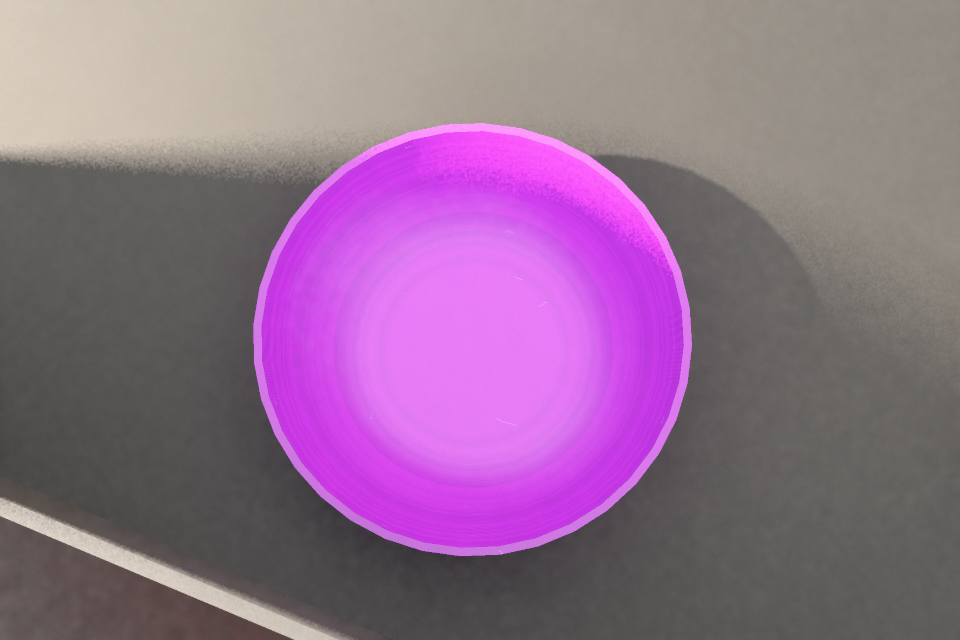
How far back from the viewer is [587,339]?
2.146 ft

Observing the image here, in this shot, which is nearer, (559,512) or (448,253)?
(559,512)

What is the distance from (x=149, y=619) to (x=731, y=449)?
233 millimetres

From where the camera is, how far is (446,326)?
0.657 meters

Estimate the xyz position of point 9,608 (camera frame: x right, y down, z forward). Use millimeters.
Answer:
(-180, 110, 640)

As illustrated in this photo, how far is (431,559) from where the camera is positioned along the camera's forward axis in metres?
0.645

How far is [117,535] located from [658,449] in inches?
7.68

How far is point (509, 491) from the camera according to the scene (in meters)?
0.636

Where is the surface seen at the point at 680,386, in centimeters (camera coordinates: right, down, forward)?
(7.3, 2.4, 61.4)

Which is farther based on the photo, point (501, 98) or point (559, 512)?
point (501, 98)

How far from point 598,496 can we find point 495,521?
4.0cm

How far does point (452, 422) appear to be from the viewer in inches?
25.59

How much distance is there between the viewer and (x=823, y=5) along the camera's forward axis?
682 millimetres

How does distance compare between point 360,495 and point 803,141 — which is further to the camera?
point 803,141

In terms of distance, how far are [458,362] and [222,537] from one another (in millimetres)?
113

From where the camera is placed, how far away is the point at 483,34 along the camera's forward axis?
68.2cm

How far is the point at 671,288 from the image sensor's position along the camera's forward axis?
24.57 inches

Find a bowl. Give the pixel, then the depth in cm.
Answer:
[472,339], 65.6 cm
